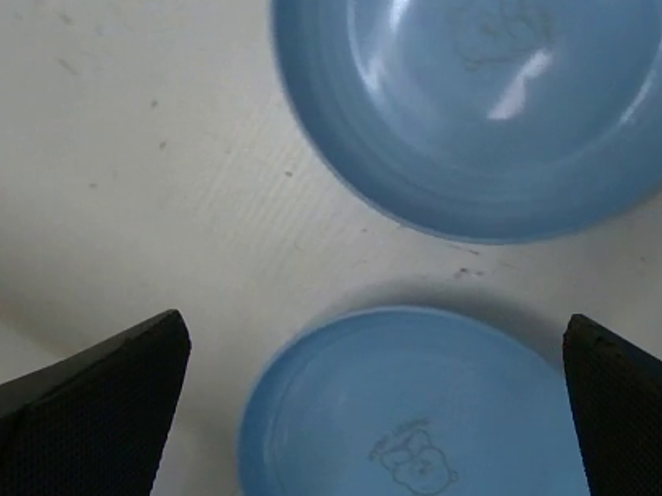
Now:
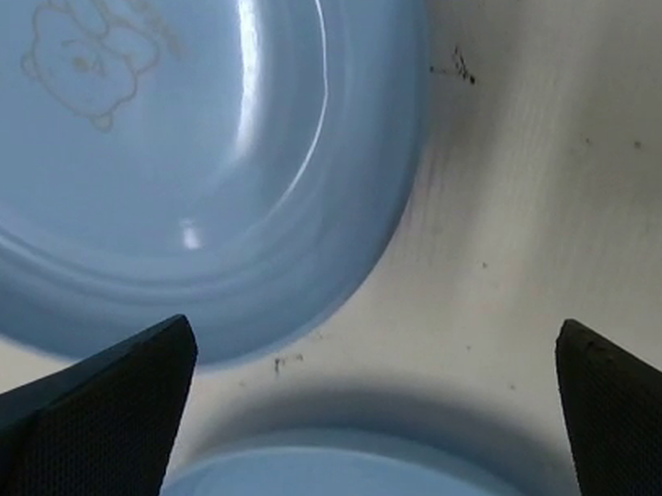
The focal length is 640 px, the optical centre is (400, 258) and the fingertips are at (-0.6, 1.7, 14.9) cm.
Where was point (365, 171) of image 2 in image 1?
[628, 165]
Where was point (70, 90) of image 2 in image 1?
[466, 39]
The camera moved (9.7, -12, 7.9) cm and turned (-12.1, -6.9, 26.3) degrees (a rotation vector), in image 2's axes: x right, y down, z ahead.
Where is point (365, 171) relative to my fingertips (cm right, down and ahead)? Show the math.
In image 1: (628, 165)
Lens distortion: small
With the camera's turn undone = (628, 165) rotated by (12.1, 6.9, -26.3) degrees = (630, -108)
Disparity in y = -108 − 171 = -279 px
Pixels from centre = -108 − 258 = -366 px
Depth = (focal length × move down − pixels from centre × move ahead) ÷ disparity = (640 × (-12) − (-366) × 7.9) ÷ (-279) = (-7680 − (-2891.4)) ÷ (-279) = -4788.6 ÷ (-279) = 17.2 cm
Right of the camera = (x − centre x) × depth ÷ focal length = (365 − 400) × 17.2 ÷ 640 = -0.9 cm
Down from the camera = (y − centre y) × depth ÷ focal length = (171 − 258) × 17.2 ÷ 640 = -2.3 cm
From the fingertips = (right, down, depth) − fingertips = (-0.9, -2.3, 17.2) − (-0.6, 1.7, 14.9) = (-0.3, -4.0, 2.3) cm
If I closed now, would that point be between the fingertips? no
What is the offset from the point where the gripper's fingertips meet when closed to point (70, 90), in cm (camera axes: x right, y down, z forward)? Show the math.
In image 1: (466, 39)
Lens distortion: small
With the camera's turn undone = (466, 39) rotated by (12.1, 6.9, -26.3) degrees = (404, -151)
Disparity in x = 404 − 70 = 334 px
Pixels from centre = 404 − 400 = 4 px
Depth = (focal length × move right − pixels from centre × move ahead) ÷ disparity = (640 × 9.7 − 4 × 7.9) ÷ 334 = (6208 − 31.6) ÷ 334 = 6176.4 ÷ 334 = 18.5 cm
Right of the camera ≈ -9.7 cm
Down from the camera ≈ -4.9 cm
From the fingertips = (right, down, depth) − fingertips = (-9.7, -4.9, 18.5) − (-0.6, 1.7, 14.9) = (-9.1, -6.6, 3.6) cm
If I closed now, would that point be between the fingertips? no
